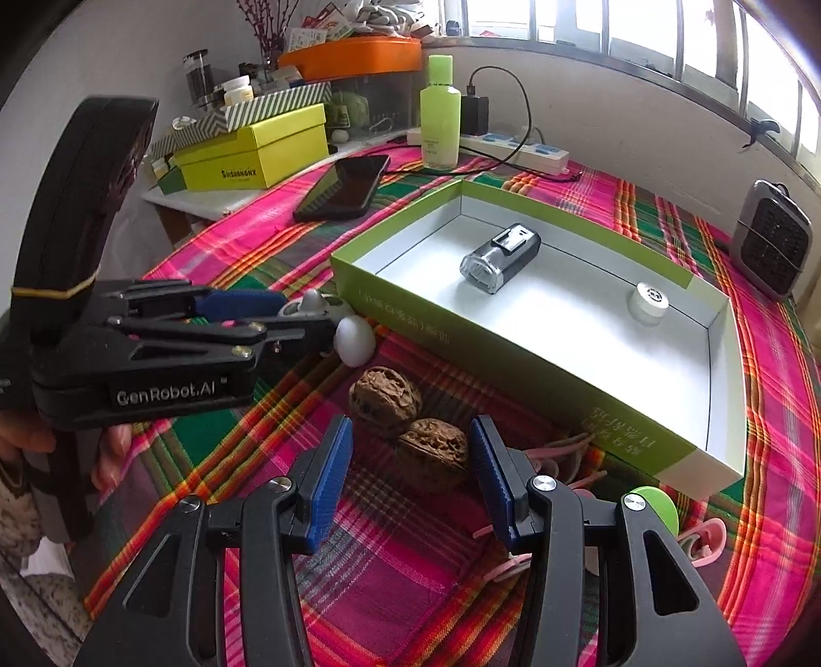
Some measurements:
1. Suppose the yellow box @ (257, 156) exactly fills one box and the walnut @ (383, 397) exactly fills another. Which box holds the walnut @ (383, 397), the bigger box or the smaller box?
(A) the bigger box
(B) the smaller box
(B)
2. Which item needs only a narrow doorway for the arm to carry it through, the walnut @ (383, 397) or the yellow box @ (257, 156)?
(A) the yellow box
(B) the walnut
(B)
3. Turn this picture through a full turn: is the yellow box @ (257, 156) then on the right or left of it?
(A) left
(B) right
(A)
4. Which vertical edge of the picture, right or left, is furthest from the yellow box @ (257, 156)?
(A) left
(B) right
(B)
